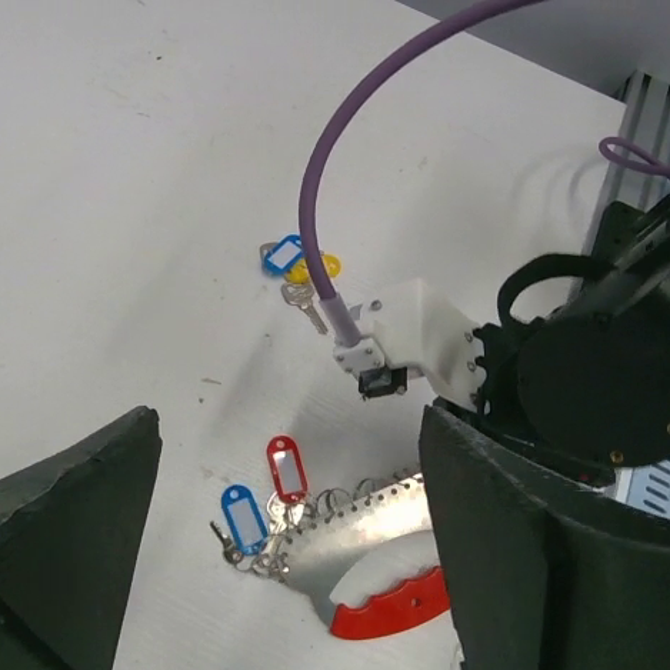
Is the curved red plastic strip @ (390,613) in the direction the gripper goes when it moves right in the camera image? yes
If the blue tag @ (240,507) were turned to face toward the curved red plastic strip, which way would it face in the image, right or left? right
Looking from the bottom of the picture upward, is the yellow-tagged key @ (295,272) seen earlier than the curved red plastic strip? no
